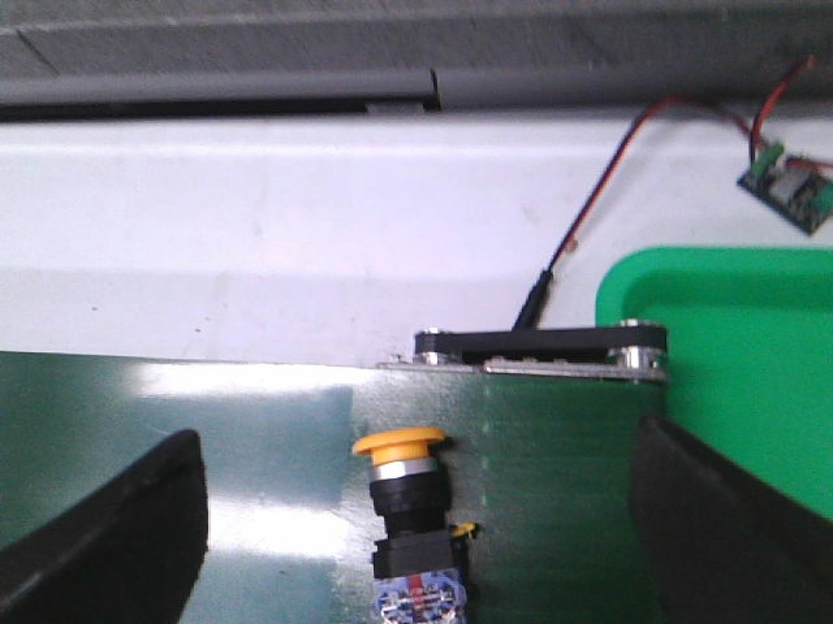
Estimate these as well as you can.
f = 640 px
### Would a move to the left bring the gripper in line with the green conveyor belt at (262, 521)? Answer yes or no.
yes

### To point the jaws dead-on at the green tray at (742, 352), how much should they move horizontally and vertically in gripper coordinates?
6.6 inches to the right, 3.0 inches down

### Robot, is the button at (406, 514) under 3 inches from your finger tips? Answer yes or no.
no

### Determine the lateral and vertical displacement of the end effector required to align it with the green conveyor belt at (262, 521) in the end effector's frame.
2.7 inches to the left, 4.6 inches down

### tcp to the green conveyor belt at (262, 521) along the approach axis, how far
5.0 inches

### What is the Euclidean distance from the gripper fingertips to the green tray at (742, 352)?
11.0 inches

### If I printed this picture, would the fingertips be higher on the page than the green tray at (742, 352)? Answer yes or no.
no

